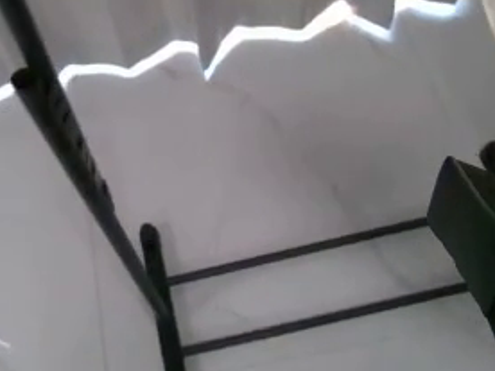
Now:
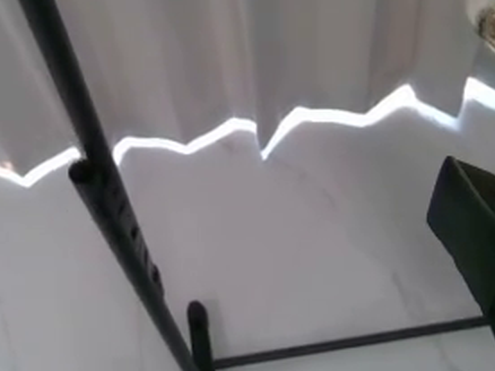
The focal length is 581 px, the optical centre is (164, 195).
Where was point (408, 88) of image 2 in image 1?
[343, 2]
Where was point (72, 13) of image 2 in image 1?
out of view
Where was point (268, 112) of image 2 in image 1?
[208, 32]
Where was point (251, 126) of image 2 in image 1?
[193, 47]
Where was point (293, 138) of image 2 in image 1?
[233, 58]
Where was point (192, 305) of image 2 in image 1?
[145, 227]
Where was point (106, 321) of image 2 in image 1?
[61, 249]
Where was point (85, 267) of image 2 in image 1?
[36, 199]
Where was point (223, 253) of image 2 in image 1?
[171, 175]
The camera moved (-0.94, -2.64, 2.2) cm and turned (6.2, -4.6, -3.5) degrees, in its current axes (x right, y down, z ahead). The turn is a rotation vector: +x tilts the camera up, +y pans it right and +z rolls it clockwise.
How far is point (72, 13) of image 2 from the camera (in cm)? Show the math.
Same point in image 1: out of view, so can't triangulate
Depth ≈ 107.5 cm
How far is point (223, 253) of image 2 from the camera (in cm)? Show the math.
Same point in image 1: (171, 175)
Lens distortion: small
With the camera's turn undone = (171, 175) rotated by (-6.2, 4.6, 3.5) degrees = (217, 240)
Shift in y = 240 − 253 = -13 px
Pixels from centre = 240 − 195 = 45 px
Depth = (focal length × move down − pixels from centre × move ahead) / shift = (581 × (-2.64) − 45 × 2.2) / (-13) = (-1533.84 − 99) / (-13) = -1632.84 / (-13) = 125.6 cm
